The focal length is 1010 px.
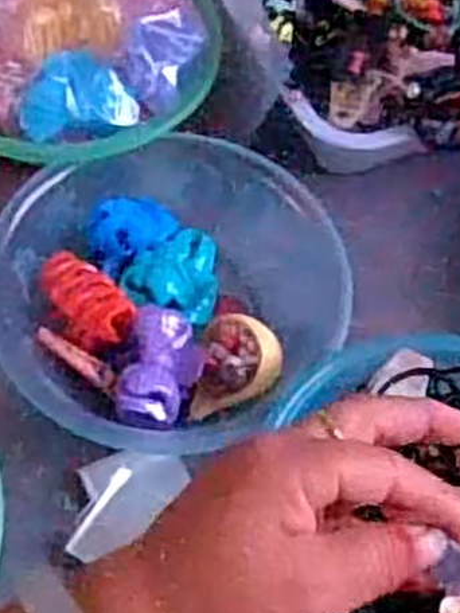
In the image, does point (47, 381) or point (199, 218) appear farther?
point (199, 218)

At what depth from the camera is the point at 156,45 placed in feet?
2.408

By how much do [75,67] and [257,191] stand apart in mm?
158

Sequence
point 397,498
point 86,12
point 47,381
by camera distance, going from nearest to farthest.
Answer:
1. point 397,498
2. point 47,381
3. point 86,12

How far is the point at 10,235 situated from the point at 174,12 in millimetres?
210

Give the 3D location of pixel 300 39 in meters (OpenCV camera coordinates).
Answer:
(0.052, -0.198, 0.752)

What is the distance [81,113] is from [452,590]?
40.1 cm

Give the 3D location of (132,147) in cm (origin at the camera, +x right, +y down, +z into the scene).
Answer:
(-7.1, -11.6, 73.3)

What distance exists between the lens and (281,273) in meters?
0.735

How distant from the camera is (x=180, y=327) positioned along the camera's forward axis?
70.0 centimetres

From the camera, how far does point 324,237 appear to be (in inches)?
28.29

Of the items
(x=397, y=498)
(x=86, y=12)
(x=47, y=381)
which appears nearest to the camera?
(x=397, y=498)

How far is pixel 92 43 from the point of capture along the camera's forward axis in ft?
2.373

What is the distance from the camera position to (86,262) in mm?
709

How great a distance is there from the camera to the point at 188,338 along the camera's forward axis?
0.697 meters

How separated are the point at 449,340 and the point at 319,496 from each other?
0.351 meters

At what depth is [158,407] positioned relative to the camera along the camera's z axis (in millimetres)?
656

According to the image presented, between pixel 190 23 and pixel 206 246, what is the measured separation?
0.562ft

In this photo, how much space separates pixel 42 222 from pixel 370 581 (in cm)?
45.3

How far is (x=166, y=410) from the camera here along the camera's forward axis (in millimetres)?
657

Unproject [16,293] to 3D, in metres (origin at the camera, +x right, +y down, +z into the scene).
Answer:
(-0.146, -0.009, 0.687)

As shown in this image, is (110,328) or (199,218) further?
(199,218)
